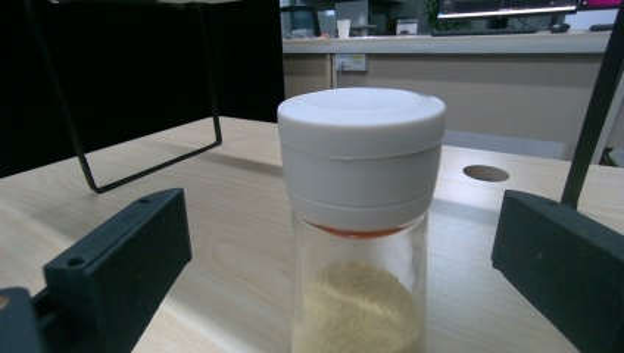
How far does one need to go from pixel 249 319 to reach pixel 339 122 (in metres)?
0.152

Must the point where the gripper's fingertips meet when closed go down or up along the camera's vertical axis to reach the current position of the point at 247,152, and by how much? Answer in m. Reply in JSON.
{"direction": "up", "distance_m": 0.045}

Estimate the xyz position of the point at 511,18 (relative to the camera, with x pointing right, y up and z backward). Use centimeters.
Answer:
(96.8, 77.0, -152.8)

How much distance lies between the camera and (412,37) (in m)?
1.418

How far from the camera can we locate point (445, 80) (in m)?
1.407

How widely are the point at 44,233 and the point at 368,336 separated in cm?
30.8

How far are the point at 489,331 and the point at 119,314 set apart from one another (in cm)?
18.8

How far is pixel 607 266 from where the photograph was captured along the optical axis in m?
0.064

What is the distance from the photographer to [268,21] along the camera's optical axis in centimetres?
137.8

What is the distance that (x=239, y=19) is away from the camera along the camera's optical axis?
1.230 metres

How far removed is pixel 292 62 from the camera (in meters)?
1.753

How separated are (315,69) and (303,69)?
7.3cm

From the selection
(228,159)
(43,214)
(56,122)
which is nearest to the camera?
(43,214)

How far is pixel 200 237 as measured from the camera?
0.884ft

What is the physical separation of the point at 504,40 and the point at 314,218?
4.712 feet

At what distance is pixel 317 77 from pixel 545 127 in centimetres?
106.1

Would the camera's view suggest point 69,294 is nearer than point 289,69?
Yes

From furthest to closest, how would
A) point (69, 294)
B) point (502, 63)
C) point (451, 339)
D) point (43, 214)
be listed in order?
1. point (502, 63)
2. point (43, 214)
3. point (451, 339)
4. point (69, 294)

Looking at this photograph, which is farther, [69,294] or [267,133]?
[267,133]

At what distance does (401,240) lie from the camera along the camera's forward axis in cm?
10.9

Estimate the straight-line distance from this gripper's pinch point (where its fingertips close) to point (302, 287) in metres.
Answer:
0.040

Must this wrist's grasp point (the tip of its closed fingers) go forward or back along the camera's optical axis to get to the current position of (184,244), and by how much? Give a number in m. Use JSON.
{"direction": "back", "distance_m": 0.022}

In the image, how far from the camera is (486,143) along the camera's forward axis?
4.631 ft

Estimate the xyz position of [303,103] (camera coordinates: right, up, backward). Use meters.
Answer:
(-0.002, 0.025, -0.106)

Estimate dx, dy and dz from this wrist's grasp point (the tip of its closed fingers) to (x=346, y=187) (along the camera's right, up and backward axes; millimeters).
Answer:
(1, 5, 20)

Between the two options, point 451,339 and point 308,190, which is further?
point 451,339

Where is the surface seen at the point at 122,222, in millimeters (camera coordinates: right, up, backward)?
(-42, -10, -72)
